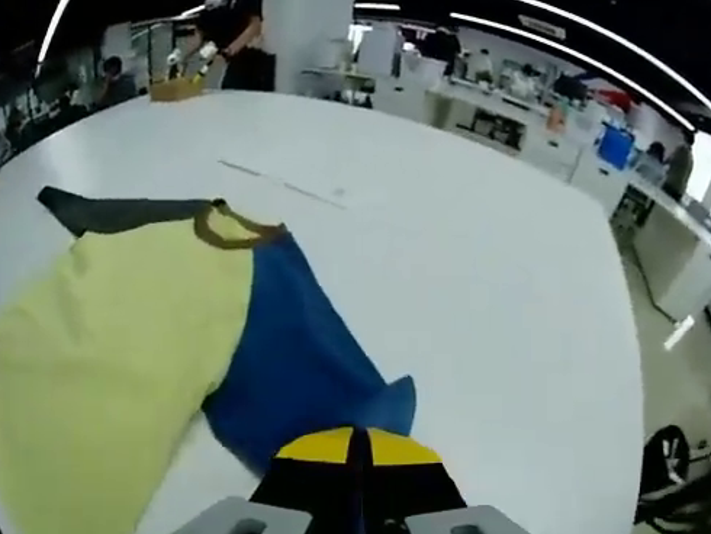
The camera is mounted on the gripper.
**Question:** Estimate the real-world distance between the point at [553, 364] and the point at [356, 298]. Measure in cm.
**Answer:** around 21.4 centimeters

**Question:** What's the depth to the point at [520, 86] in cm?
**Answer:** around 426.6 centimeters

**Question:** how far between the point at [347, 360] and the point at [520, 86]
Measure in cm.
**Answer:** around 602.8 centimeters

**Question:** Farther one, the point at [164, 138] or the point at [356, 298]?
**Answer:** the point at [164, 138]

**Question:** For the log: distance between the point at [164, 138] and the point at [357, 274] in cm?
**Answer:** around 67.8 centimeters

